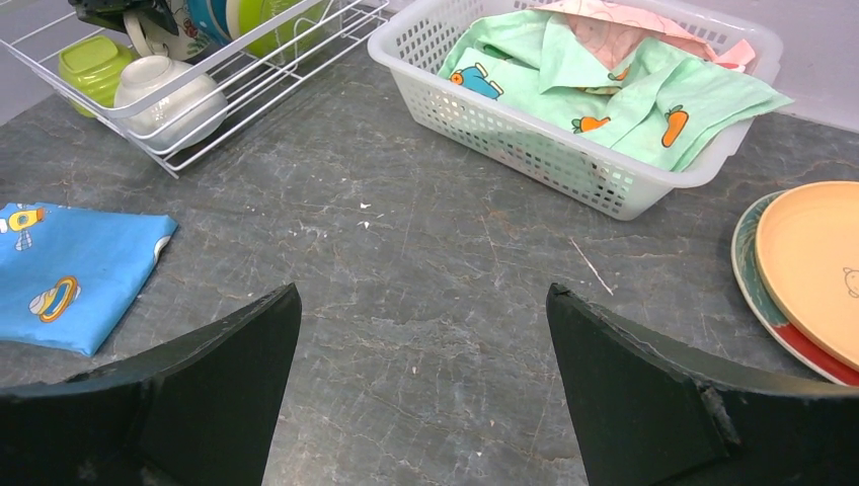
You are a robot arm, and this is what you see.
How far ahead of the fingertips is the cream plate seen at (x=806, y=237), measured along the gripper's pointing direction (cm)? Answer in JSON.
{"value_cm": 17.0}
Tell me whether the cream plate seen at (x=806, y=237) is left or right of the end effector. Answer in JSON.
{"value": "right"}
